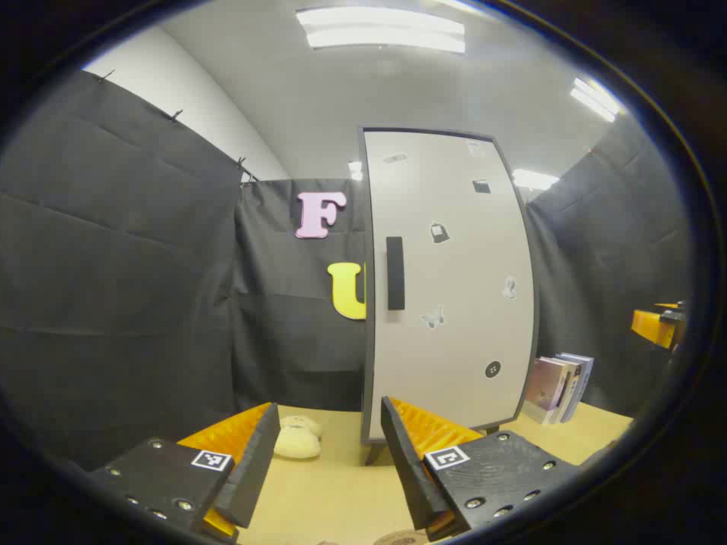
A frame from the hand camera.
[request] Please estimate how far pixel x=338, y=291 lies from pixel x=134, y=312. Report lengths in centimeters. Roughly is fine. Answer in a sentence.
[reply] A straight line from pixel x=338, y=291 to pixel x=134, y=312 would be 92cm long.
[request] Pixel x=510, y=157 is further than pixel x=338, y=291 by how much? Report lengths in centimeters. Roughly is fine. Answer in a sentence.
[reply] Subtracting the depth of pixel x=338, y=291 from that of pixel x=510, y=157 gives 120cm.
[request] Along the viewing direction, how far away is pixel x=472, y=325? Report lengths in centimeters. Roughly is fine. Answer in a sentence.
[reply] Seen from the camera, pixel x=472, y=325 lies at a depth of 45cm.
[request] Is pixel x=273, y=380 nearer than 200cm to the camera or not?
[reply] Yes.
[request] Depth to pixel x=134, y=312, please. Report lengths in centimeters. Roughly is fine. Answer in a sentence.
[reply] Pixel x=134, y=312 appears at a camera distance of 53cm.
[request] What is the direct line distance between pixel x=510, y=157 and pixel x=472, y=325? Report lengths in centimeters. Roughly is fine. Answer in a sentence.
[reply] Taking depth into account, pixel x=510, y=157 and pixel x=472, y=325 are 317cm apart.
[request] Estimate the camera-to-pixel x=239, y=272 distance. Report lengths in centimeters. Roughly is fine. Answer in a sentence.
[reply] From the lens, pixel x=239, y=272 is about 111cm away.
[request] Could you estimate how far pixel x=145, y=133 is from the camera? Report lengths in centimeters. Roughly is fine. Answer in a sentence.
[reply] Along the camera's viewing axis, pixel x=145, y=133 is 52cm out.
